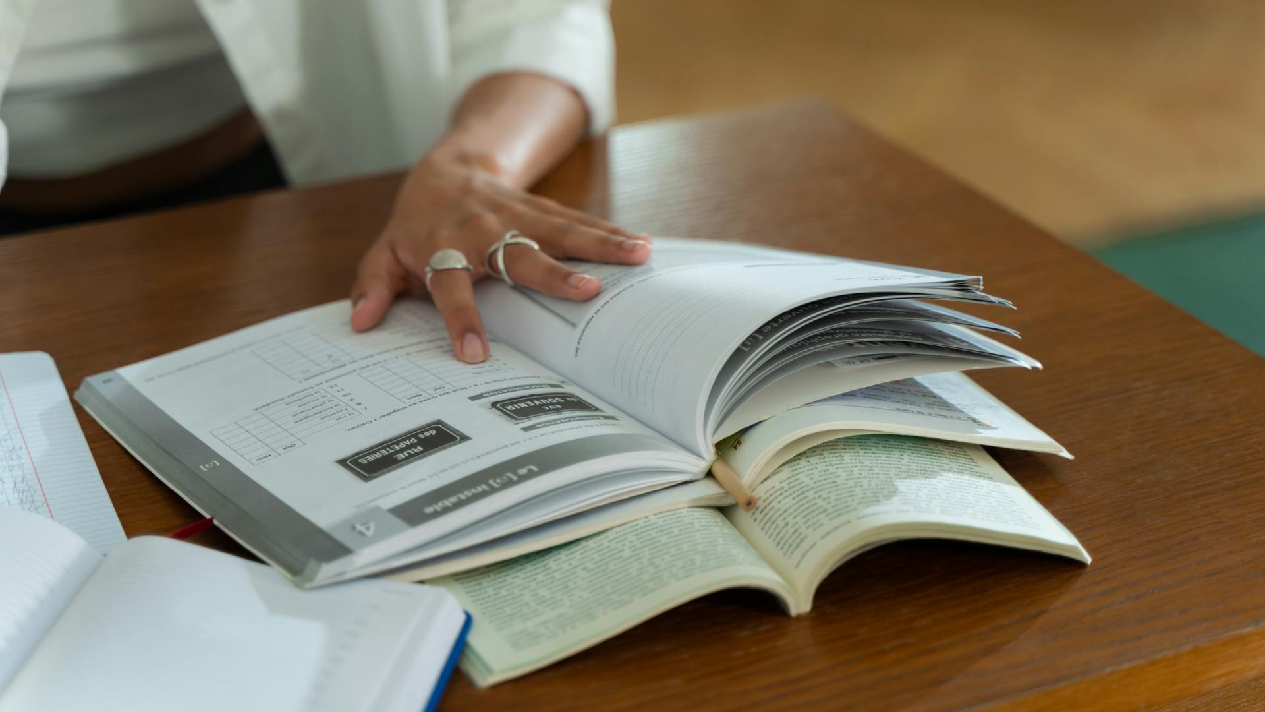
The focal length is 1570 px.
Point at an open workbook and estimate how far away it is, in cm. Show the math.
Pixel: (532, 405)
Opposite edges: (152, 467), (995, 299)
Apparent size = sqrt((995 - 152)^2 + (467 - 299)^2) = 860 px
True size ≈ 39.0 cm
Distance = focal length * true size / apparent size = 1570 * 39.0 / 860 = 71.2 cm
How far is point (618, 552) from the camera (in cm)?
64.5
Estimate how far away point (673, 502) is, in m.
0.670
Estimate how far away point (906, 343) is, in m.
0.742
